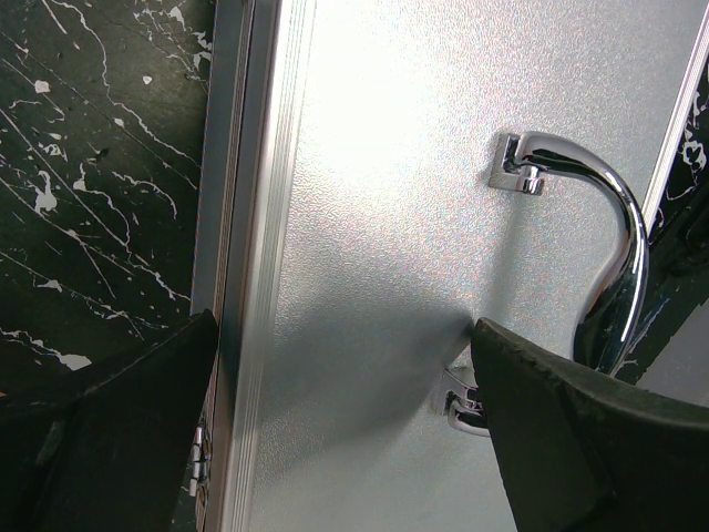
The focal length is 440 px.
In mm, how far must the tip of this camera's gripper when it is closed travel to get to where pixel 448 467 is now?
71

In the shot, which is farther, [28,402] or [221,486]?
[221,486]

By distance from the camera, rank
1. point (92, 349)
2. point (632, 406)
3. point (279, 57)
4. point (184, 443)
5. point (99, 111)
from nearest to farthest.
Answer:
point (632, 406), point (279, 57), point (184, 443), point (99, 111), point (92, 349)

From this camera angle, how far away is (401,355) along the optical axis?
0.140 meters

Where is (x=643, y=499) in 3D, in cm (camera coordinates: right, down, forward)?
(4.4, 3.4, 6.3)

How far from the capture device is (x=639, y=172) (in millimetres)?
155

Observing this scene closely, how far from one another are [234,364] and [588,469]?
89 millimetres

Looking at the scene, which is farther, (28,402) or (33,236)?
(33,236)

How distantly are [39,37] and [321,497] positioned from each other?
0.242m

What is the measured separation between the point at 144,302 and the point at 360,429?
0.572 feet

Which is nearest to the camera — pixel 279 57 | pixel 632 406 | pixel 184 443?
pixel 632 406

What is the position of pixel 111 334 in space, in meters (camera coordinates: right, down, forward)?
(-0.140, 0.039, 0.258)

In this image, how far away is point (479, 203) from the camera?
0.437 ft

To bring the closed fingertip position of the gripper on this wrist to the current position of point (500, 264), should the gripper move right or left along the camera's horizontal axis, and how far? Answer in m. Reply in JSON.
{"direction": "right", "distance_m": 0.052}

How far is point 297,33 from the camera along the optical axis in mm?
98

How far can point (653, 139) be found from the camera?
0.152 metres

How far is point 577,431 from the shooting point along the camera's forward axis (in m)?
0.079

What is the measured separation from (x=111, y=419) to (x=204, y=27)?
218mm

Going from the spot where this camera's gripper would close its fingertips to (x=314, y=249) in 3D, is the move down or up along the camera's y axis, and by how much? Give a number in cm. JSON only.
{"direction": "up", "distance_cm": 2.4}

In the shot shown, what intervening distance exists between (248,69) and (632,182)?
0.449 feet

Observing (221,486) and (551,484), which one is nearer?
(551,484)

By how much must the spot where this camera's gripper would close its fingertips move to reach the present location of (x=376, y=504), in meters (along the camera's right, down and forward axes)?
(0.013, 0.067, 0.008)

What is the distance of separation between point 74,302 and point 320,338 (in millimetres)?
188

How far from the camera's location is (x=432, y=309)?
13.9 cm

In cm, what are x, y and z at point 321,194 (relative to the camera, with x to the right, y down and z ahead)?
(-0.6, -1.9, 11.3)

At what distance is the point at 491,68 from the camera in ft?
0.395

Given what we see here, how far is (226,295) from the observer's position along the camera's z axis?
0.424 feet
